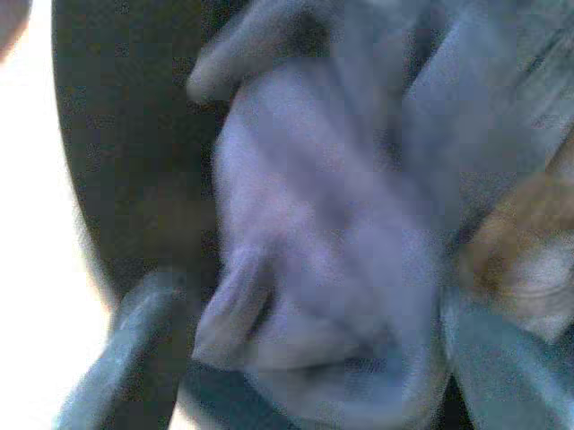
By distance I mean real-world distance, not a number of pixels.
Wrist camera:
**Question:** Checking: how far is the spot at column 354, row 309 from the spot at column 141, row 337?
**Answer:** Roughly 5.8 centimeters in a straight line.

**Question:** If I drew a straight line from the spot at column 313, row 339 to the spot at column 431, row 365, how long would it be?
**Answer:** Just about 3.6 centimeters.

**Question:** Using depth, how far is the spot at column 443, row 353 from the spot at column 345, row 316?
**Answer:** I get 2.9 centimeters.

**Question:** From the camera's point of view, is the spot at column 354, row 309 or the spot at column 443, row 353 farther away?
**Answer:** Farther: the spot at column 354, row 309

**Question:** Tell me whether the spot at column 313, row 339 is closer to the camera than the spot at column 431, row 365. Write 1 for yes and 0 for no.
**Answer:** 0

